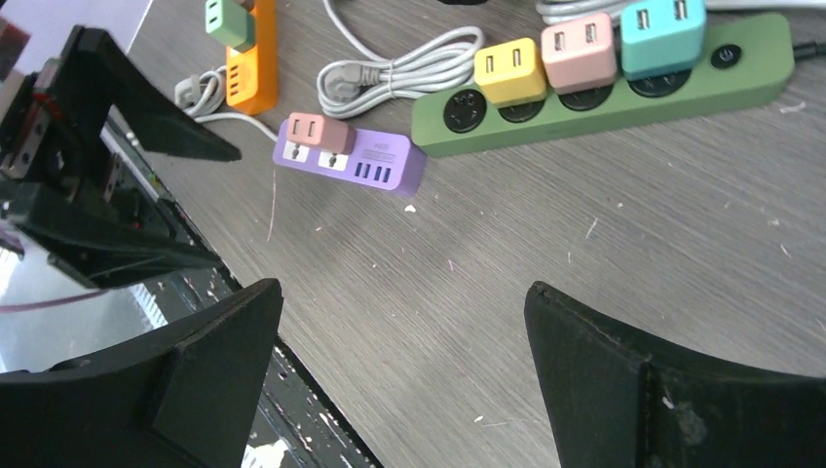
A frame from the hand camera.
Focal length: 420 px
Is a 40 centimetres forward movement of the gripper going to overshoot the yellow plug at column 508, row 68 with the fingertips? yes
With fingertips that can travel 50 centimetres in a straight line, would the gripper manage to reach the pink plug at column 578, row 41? yes
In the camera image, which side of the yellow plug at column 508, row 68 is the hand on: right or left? left
